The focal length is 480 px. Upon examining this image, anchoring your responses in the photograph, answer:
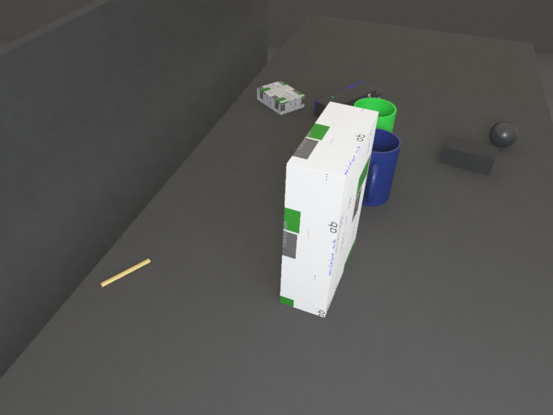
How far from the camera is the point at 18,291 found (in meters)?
0.768

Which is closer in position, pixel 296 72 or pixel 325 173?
pixel 325 173

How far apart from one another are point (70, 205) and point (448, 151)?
2.320ft

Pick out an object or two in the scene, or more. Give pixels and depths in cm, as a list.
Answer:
- box (324,205): 52.0 cm
- ball (503,134): 94.4 cm

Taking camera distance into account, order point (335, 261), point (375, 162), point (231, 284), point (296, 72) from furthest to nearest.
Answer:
1. point (296, 72)
2. point (375, 162)
3. point (231, 284)
4. point (335, 261)

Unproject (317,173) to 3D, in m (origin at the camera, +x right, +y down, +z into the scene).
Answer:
(0.043, -0.035, 0.498)

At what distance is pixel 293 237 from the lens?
568 millimetres

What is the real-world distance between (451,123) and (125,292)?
0.775 metres

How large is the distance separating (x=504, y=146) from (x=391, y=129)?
26.7 cm

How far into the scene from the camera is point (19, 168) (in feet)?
2.342

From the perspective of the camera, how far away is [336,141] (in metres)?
0.541

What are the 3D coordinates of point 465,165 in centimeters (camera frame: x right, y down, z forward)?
(36.2, -8.0, 90.9)

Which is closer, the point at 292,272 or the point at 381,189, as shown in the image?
the point at 292,272

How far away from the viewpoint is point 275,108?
1.065 meters

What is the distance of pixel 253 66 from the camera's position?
1626mm

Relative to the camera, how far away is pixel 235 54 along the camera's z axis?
1445mm

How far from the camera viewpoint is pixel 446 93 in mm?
1164

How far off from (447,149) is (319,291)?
45.9 cm
